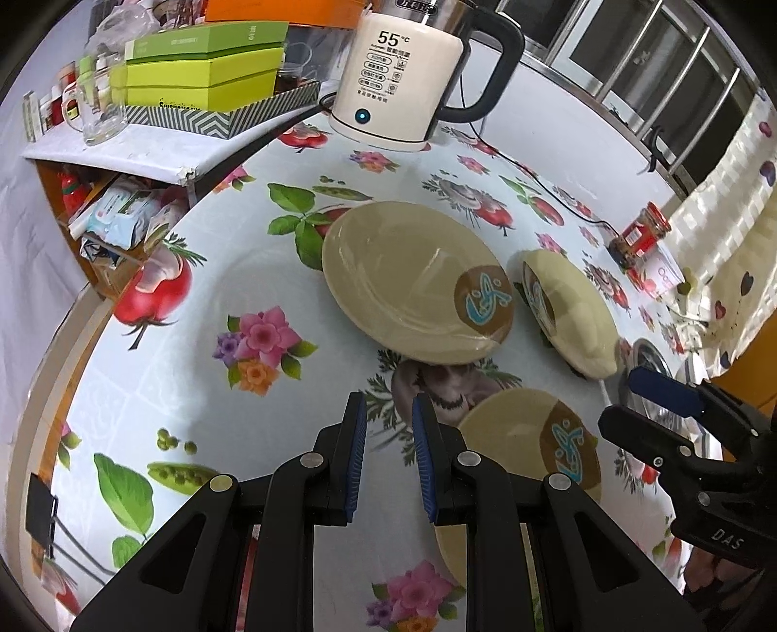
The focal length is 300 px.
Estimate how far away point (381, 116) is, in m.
0.298
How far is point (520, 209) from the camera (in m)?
0.365
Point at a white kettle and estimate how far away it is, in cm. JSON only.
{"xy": [384, 113], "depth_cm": 29.4}
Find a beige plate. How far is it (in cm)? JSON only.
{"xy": [411, 275], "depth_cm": 21.9}
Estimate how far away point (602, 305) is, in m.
0.281
